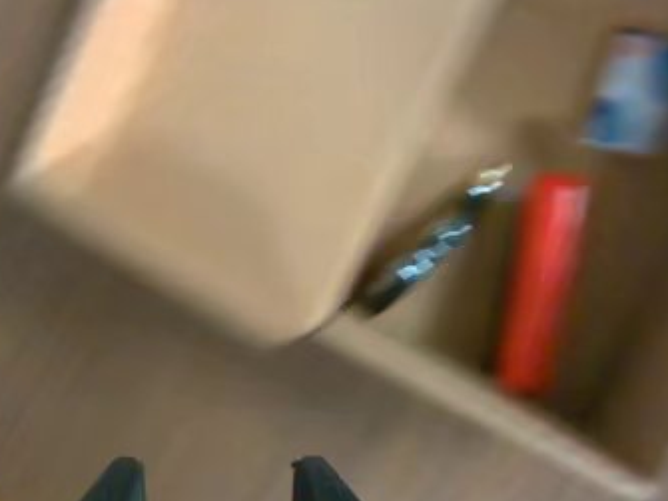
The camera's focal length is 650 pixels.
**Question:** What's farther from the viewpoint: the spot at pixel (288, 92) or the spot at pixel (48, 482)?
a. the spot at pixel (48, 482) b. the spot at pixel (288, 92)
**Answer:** a

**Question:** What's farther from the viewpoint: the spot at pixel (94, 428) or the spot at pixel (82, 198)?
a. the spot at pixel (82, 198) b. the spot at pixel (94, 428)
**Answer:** b

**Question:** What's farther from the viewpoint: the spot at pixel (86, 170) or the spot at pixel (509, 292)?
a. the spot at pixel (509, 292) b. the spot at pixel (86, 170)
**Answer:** a

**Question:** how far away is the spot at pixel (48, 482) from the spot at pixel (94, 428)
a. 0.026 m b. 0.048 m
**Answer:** b

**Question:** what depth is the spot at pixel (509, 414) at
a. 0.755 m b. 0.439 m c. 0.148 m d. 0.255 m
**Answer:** d

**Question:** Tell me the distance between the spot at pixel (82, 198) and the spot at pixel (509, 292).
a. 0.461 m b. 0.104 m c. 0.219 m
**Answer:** c

